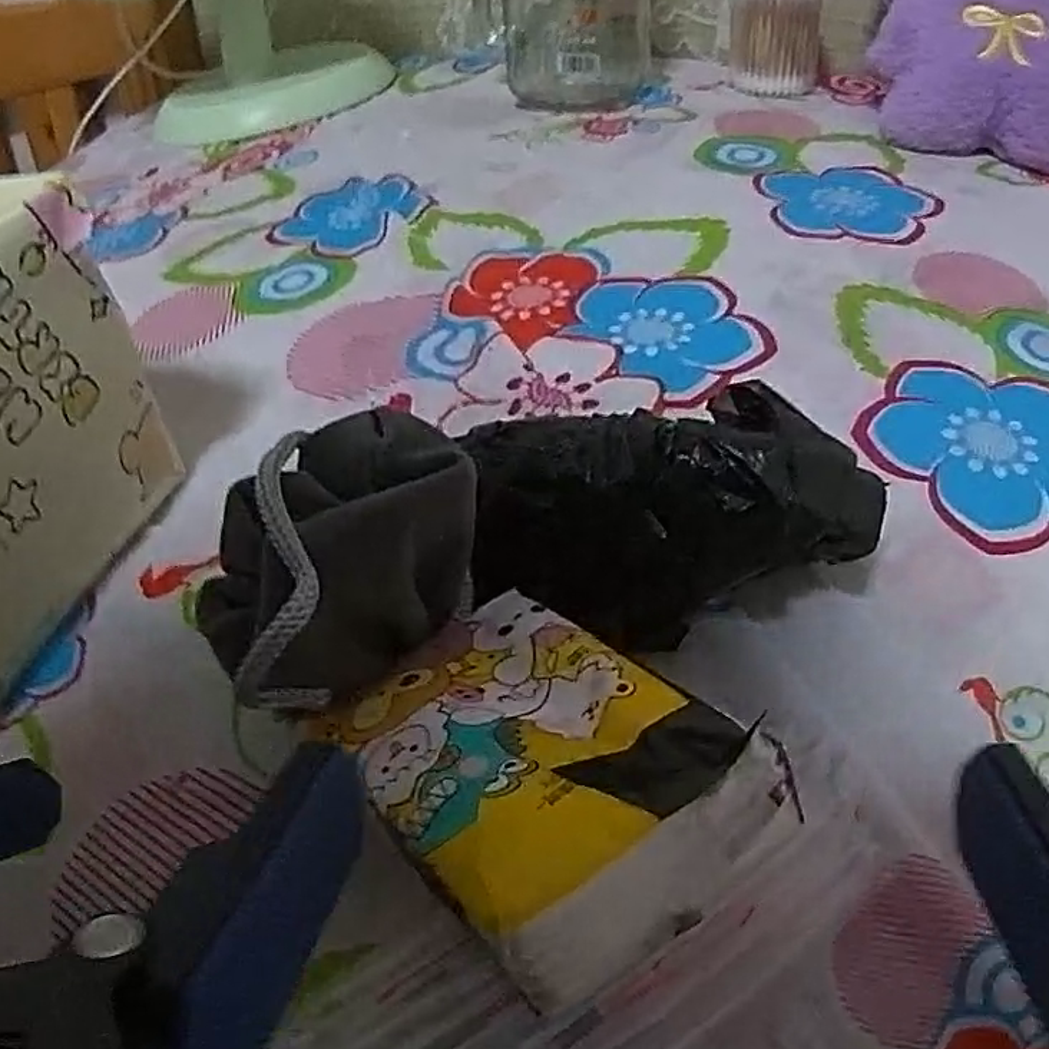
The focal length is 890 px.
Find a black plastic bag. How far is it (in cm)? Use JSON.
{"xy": [621, 523], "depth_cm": 17.2}
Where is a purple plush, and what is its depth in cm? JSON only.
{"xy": [988, 50], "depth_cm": 38.9}
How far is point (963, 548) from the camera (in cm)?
21.4
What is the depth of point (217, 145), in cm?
46.8
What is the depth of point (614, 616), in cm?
18.0
